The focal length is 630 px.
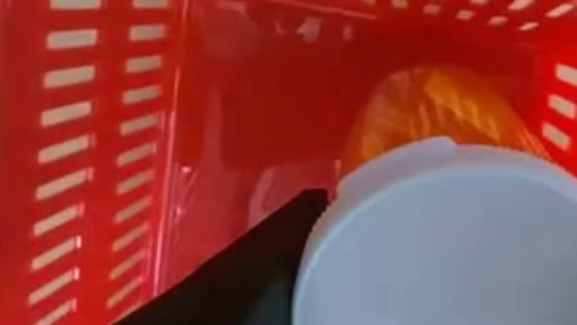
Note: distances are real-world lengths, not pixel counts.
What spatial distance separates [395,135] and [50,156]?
0.211 ft

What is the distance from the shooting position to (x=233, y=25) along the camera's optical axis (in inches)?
5.96

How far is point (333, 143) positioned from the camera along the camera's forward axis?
0.508ft

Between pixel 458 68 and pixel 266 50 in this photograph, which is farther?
pixel 266 50

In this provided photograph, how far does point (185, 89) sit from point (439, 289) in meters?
0.10

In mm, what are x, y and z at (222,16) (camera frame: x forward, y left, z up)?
(151, 15, 35)

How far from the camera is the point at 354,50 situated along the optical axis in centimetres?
14.7

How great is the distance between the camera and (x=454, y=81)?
122 mm

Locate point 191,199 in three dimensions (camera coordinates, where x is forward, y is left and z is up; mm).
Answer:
(166, 23, -9)

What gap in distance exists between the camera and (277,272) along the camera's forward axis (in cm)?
7.8

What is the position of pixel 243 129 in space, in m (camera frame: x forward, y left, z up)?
(0.158, 0.010, 0.008)

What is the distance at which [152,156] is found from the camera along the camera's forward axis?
0.16 meters

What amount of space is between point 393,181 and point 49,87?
0.07 meters

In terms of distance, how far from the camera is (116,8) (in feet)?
0.43

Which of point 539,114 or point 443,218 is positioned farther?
point 539,114

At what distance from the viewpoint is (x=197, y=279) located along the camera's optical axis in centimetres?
7.7

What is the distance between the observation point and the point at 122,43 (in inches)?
5.38

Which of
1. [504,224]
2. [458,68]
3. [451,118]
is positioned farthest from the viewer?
[458,68]

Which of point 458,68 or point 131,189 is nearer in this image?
point 458,68

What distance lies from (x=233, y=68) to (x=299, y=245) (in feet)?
0.26

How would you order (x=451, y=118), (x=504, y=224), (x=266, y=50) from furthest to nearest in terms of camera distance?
(x=266, y=50), (x=451, y=118), (x=504, y=224)
